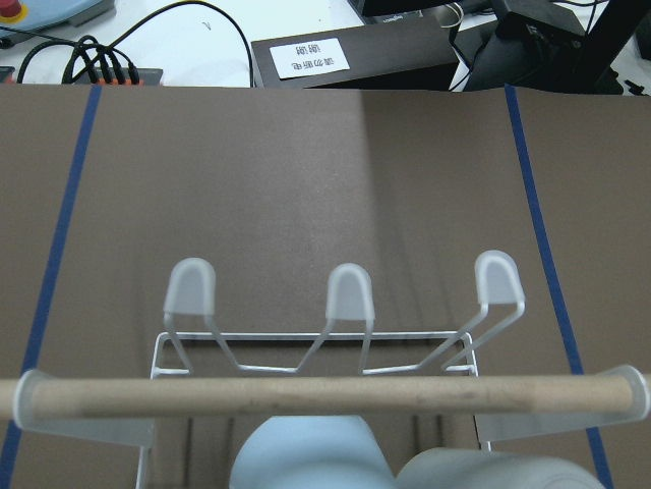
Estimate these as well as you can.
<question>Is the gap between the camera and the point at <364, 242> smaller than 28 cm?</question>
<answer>No</answer>
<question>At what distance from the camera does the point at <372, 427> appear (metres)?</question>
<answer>About 0.325 m.</answer>
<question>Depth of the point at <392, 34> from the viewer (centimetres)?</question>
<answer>Estimated at 54.8 cm.</answer>
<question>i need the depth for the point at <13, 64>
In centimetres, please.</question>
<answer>Approximately 56.8 cm.</answer>
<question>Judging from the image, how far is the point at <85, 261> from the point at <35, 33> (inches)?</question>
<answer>Roughly 13.5 in in a straight line.</answer>
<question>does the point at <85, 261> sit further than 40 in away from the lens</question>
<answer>No</answer>
